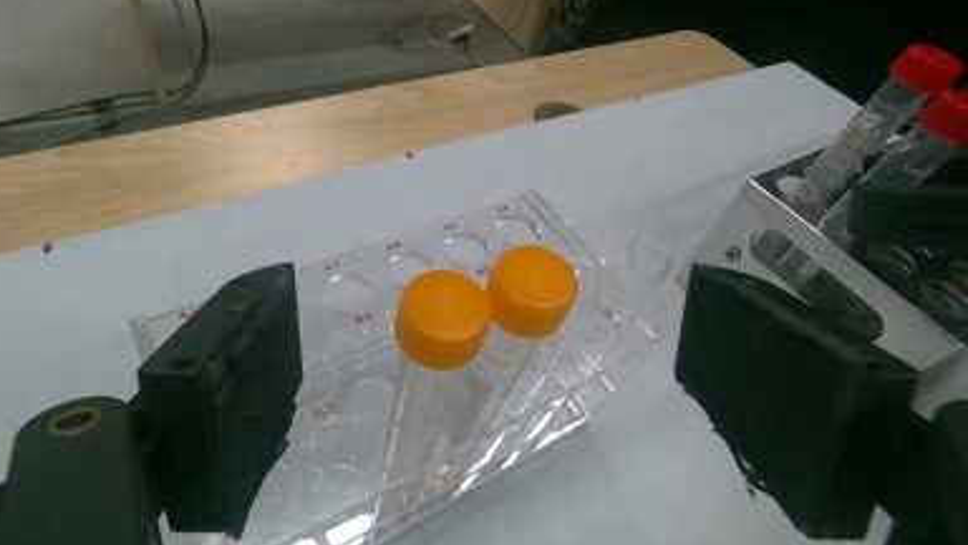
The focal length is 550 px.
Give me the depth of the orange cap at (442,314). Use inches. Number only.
4.7
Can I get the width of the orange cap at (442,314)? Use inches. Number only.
0.8
